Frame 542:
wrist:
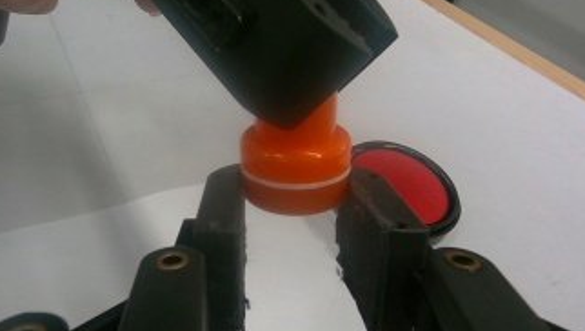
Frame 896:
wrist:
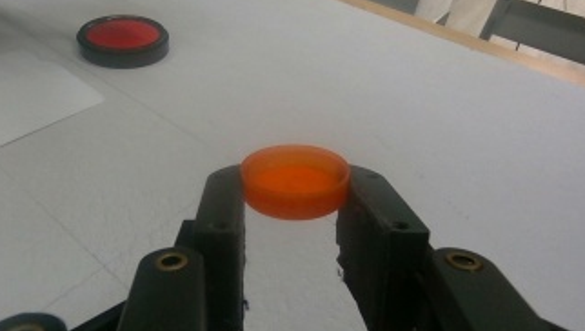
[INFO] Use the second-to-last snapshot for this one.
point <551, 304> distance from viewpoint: 20 cm
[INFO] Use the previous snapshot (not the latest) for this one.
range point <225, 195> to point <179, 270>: 2 cm
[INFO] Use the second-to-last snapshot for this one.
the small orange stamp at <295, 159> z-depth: 8 cm
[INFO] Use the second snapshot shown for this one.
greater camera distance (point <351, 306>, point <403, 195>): Point <403, 195>
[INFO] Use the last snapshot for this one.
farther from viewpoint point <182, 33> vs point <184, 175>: Point <182, 33>
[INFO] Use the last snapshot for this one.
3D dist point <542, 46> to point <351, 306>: 156 cm
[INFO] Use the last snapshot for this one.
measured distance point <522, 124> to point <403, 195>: 14 cm
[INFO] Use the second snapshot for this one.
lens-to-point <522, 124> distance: 31 cm
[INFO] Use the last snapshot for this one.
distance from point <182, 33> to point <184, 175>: 18 cm
